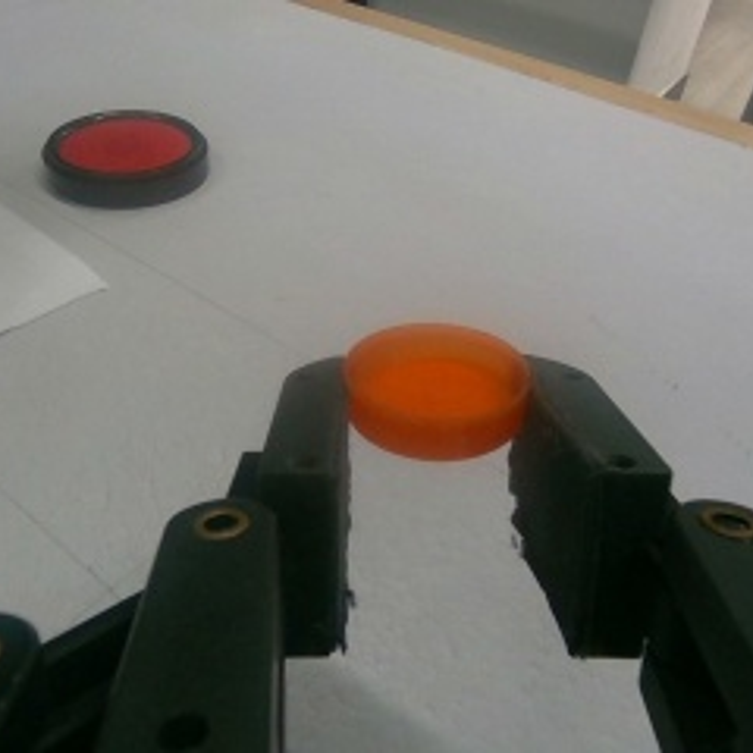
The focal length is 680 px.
Input: The orange cap at (434,374) is how far from the camera? (Unit: inches) Leave out the unit.
Output: 4.0
Input: I'd like to know the width of the orange cap at (434,374). (Unit: inches) Leave out the unit.
Output: 1.0
